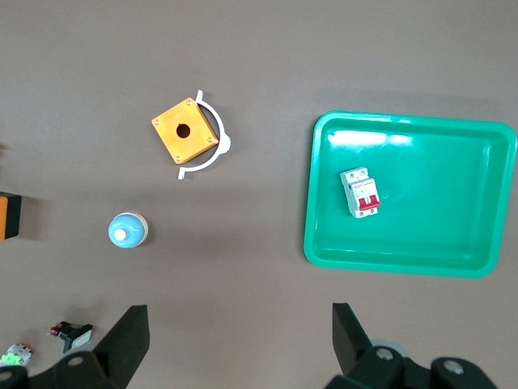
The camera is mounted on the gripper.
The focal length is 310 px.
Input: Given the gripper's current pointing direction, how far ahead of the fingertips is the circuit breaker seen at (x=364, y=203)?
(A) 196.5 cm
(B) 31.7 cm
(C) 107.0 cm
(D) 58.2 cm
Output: B
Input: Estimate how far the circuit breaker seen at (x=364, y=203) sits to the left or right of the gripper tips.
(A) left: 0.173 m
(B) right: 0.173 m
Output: B
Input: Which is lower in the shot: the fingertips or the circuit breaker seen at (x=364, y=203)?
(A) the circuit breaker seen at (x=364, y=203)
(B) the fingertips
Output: B
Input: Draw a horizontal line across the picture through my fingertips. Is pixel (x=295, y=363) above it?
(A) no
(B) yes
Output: A
